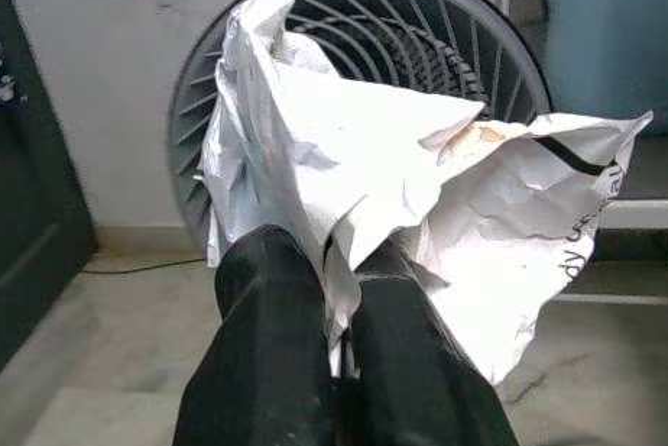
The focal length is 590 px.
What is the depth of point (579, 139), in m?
0.089
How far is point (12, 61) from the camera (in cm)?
127.4
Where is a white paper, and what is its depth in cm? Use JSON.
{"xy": [321, 155], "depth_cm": 7.6}
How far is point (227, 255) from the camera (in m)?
0.079
